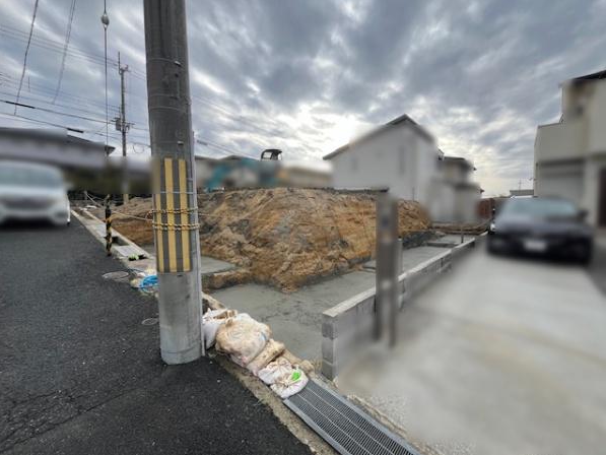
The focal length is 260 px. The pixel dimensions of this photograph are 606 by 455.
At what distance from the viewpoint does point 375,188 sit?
1387 millimetres

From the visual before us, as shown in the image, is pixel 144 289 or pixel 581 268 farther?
pixel 144 289

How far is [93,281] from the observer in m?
4.58

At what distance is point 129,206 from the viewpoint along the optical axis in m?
13.4

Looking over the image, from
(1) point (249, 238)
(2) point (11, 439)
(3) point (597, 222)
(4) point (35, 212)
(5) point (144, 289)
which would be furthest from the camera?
(1) point (249, 238)

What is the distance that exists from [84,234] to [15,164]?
747 cm

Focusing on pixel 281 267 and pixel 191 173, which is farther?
pixel 281 267

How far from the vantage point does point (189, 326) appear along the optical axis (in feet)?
8.01

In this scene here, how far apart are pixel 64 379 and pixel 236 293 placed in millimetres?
4819

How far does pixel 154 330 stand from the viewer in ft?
10.0

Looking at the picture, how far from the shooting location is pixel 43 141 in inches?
89.5

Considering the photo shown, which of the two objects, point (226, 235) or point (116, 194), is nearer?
point (116, 194)

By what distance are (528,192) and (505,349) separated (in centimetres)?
61

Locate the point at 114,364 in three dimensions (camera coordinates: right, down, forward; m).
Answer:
(-1.74, 1.26, 2.43)

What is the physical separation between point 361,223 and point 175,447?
874 centimetres

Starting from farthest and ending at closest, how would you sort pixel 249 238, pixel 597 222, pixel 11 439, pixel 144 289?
1. pixel 249 238
2. pixel 144 289
3. pixel 11 439
4. pixel 597 222

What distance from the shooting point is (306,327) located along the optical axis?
497 centimetres

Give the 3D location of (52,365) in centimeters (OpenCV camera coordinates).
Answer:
(-229, 125, 240)

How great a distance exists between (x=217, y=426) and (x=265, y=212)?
7.22m

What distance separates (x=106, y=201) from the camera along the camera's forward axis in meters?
3.58

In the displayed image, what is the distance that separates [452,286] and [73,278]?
5.90 meters

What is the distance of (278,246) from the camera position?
7819 millimetres

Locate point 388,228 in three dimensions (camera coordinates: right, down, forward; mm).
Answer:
(330, 2, 1022)
